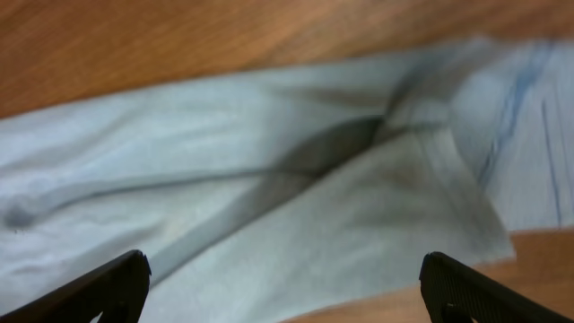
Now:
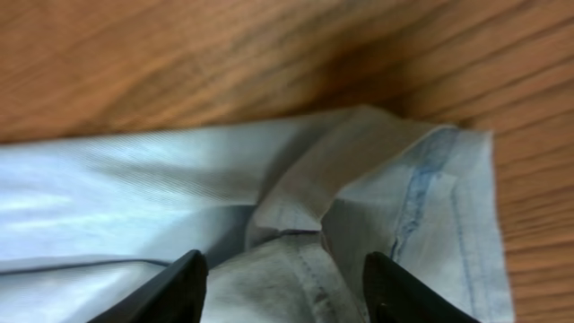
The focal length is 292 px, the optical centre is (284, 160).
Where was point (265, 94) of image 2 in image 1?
[395, 28]
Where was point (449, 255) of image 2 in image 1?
[538, 160]
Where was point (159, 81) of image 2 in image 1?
[314, 22]
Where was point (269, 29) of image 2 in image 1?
out of view
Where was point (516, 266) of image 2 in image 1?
out of view
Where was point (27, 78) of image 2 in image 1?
[215, 25]
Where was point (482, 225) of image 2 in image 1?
[569, 131]
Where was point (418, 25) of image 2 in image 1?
out of view
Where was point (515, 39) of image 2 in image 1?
out of view
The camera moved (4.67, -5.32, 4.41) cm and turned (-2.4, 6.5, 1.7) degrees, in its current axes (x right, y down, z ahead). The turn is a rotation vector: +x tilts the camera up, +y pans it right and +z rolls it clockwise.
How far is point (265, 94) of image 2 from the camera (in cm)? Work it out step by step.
In image 1: (395, 28)
Lens distortion: small
With the camera's turn undone = (395, 28) rotated by (2.4, -6.5, -1.7) degrees = (356, 15)
Parallax in x = 356 - 265 = 91 px
Pixels from centre = 356 - 284 = 72 px
Depth = (focal length · move right - pixels from centre · move ahead) / parallax = (292 · 4.67 - 72 · 4.41) / 91 = (1363.64 - 317.52) / 91 = 1046.12 / 91 = 11.5 cm
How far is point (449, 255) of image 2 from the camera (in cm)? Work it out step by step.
In image 1: (538, 160)
Lens distortion: small
With the camera's turn undone = (538, 160) rotated by (2.4, -6.5, -1.7) degrees = (485, 142)
Parallax in y = 142 - 255 = -113 px
Pixels from centre = 142 - 160 = -18 px
Depth = (focal length · move down - pixels from centre · move ahead) / parallax = (292 · (-5.32) - (-18) · 4.41) / (-113) = (-1553.44 - (-79.38)) / (-113) = -1474.06 / (-113) = 13.0 cm
